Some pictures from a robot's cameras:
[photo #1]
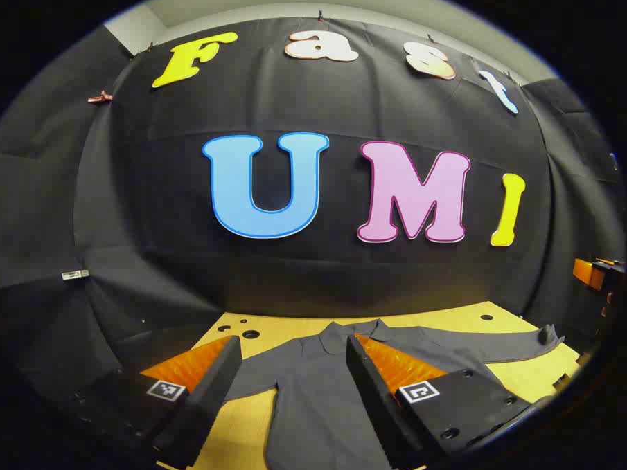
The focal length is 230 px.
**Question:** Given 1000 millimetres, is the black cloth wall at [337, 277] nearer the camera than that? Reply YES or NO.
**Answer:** YES

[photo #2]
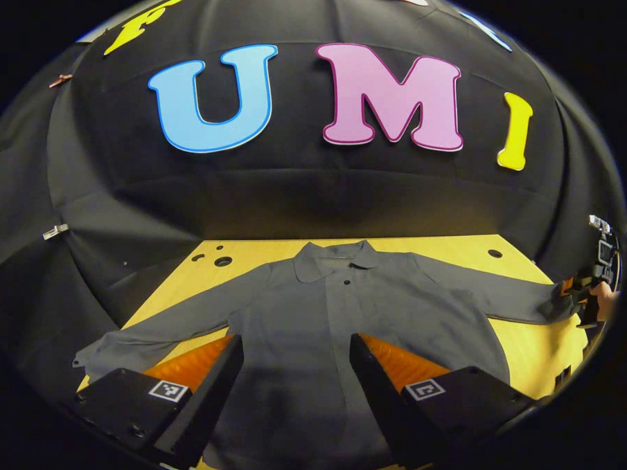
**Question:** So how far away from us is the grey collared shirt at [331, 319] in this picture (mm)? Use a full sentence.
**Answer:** The camera sees the grey collared shirt at [331, 319] at a depth of 357 millimetres.

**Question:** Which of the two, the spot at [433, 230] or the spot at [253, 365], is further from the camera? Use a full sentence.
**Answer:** In this photo, of the spot at [433, 230] and the spot at [253, 365], the more distant one is the spot at [433, 230].

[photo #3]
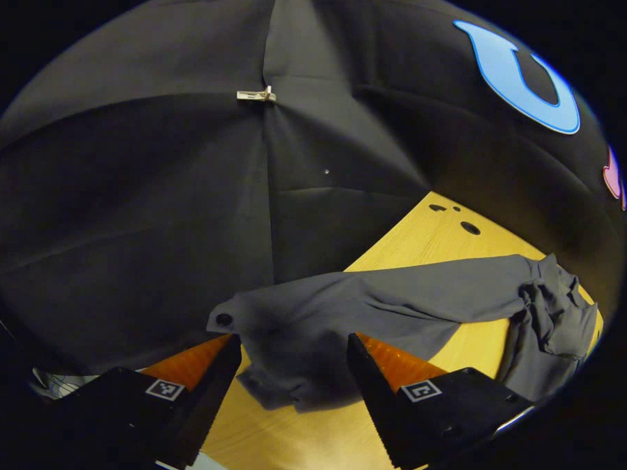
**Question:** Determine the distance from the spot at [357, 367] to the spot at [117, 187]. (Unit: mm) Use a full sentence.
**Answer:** The estimated distance from the spot at [117, 187] to the spot at [357, 367] is 480 millimetres.

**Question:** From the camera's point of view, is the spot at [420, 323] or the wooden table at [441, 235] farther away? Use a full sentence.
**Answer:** For the wooden table at [441, 235] versus the spot at [420, 323], the deeper object is the wooden table at [441, 235].

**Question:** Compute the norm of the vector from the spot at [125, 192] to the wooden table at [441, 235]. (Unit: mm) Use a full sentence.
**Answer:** The Euclidean distance from the spot at [125, 192] to the wooden table at [441, 235] measures 616 millimetres.

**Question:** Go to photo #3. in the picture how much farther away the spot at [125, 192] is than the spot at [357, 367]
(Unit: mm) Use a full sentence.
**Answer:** The spot at [125, 192] is farther from the camera than the spot at [357, 367] by 193 millimetres.

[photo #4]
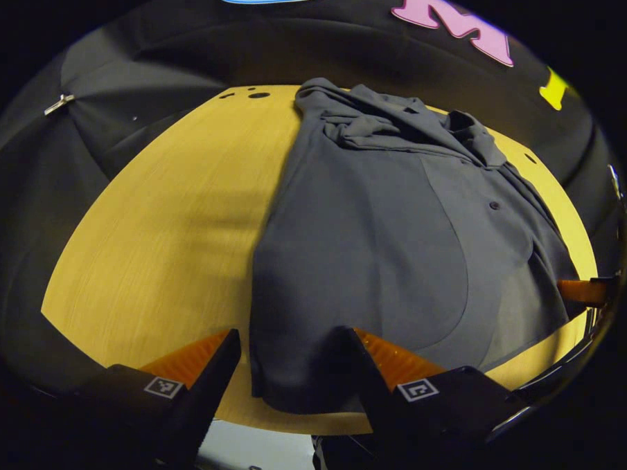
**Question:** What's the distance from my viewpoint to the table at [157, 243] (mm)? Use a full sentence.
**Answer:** The distance from the camera to the table at [157, 243] is 170 millimetres.

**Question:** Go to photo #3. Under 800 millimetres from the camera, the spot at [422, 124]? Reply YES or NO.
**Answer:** YES

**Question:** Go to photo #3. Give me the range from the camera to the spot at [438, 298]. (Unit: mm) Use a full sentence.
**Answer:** Looking through the camera, the spot at [438, 298] is about 226 millimetres away.

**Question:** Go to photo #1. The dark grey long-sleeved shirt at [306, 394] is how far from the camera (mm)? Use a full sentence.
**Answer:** Judging by eye, the dark grey long-sleeved shirt at [306, 394] is 320 millimetres from the camera.

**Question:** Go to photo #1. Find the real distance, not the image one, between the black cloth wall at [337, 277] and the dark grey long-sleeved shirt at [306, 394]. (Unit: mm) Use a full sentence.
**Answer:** The Euclidean distance from the black cloth wall at [337, 277] to the dark grey long-sleeved shirt at [306, 394] measures 383 millimetres.

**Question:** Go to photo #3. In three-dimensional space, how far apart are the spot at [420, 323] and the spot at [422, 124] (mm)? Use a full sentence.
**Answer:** A straight line from the spot at [420, 323] to the spot at [422, 124] would be 503 millimetres long.

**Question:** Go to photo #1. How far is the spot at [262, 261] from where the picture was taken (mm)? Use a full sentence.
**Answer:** The camera sees the spot at [262, 261] at a depth of 611 millimetres.

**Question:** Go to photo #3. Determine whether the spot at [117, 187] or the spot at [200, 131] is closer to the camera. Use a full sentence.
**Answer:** Of the spot at [117, 187] and the spot at [200, 131], the camera is closer to the spot at [117, 187].

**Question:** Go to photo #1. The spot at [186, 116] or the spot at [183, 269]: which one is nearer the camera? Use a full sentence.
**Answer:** Comparing how far the spot at [186, 116] and the spot at [183, 269] are from the camera, the nearer is the spot at [186, 116].

